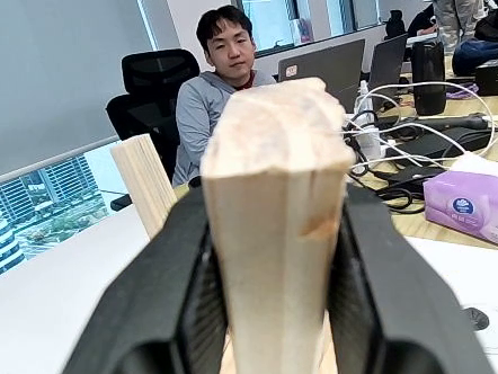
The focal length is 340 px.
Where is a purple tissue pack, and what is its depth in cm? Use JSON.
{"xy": [486, 206], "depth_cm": 42.5}
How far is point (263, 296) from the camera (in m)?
0.073
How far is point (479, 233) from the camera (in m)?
0.439
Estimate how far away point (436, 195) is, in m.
0.481
